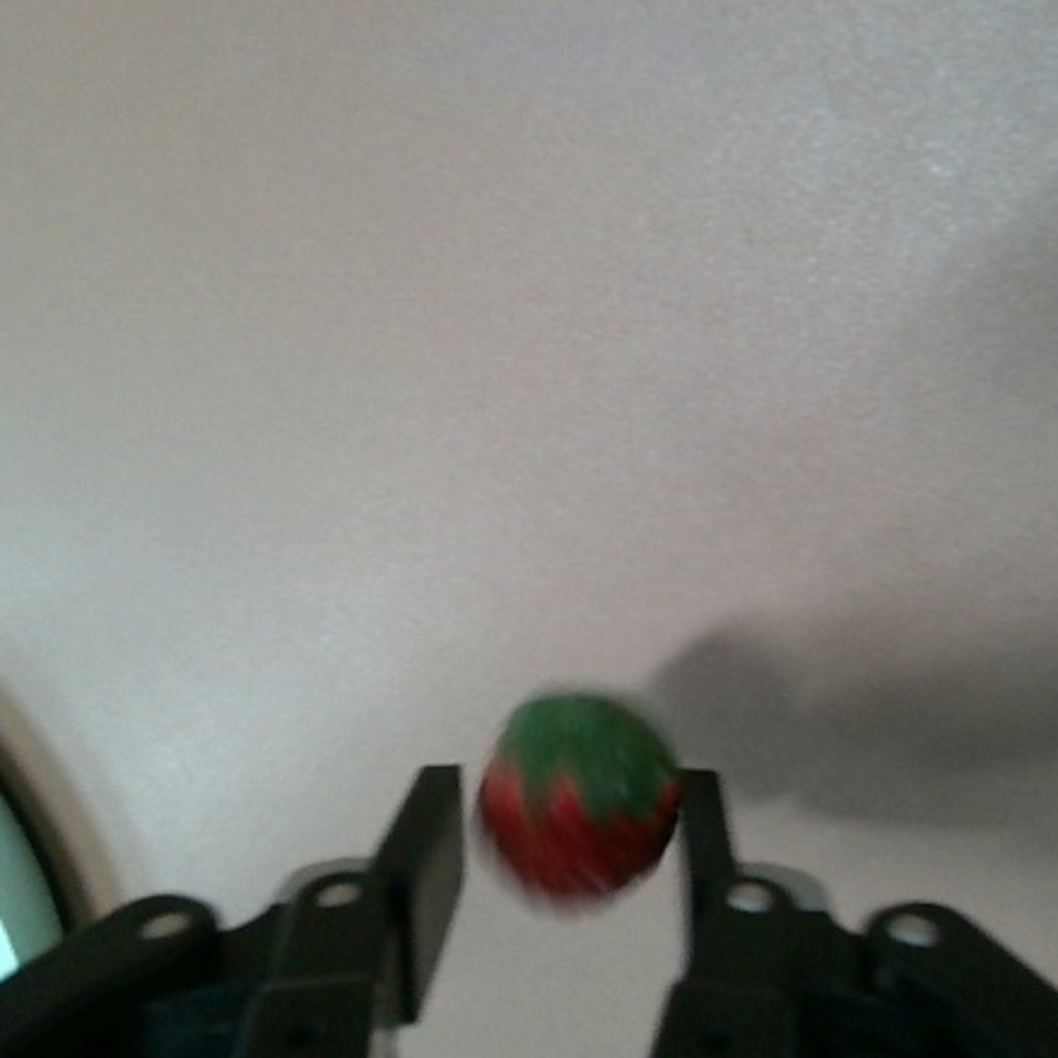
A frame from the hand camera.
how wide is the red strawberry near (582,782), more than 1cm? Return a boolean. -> true
